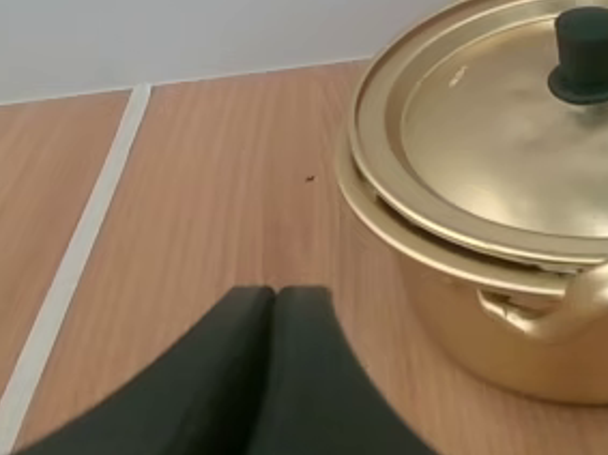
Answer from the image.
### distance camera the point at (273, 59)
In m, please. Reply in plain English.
Measured from the camera, the point at (273, 59) is 0.491 m away.

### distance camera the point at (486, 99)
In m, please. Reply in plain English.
Measured from the camera, the point at (486, 99) is 0.284 m away.

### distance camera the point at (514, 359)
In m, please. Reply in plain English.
Measured from the camera, the point at (514, 359) is 0.255 m away.

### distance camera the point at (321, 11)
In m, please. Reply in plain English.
Measured from the camera, the point at (321, 11) is 0.470 m away.

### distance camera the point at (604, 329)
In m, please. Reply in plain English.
Measured from the camera, the point at (604, 329) is 0.224 m away.

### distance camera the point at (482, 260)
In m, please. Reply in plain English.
Measured from the camera, the point at (482, 260) is 0.231 m away.

